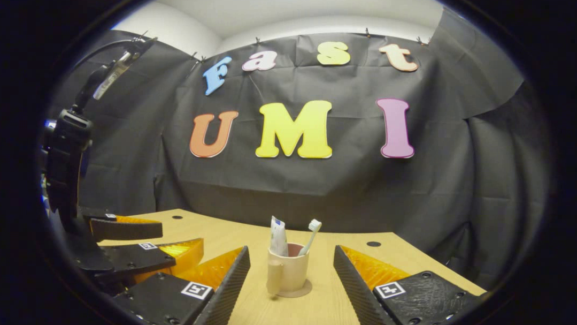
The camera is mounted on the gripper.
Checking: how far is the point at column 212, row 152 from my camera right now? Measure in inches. 34.7 in
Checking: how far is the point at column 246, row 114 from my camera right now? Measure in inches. 34.7 in
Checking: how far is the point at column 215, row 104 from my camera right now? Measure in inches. 38.2 in
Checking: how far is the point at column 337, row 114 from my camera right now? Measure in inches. 28.9 in
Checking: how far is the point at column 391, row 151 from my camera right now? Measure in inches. 23.9 in
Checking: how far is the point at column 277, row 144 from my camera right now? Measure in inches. 31.4 in
